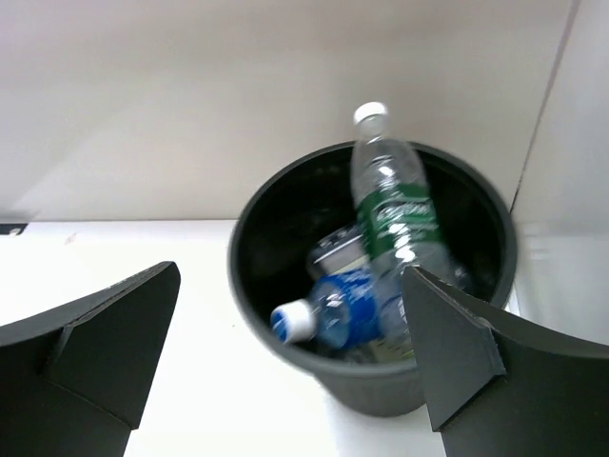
bin pixel	(255, 286)
blue-label bottle in view	yes
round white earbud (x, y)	round white earbud not visible
depth of the dark green label	304 millimeters
point (395, 335) depth estimate	285 millimeters
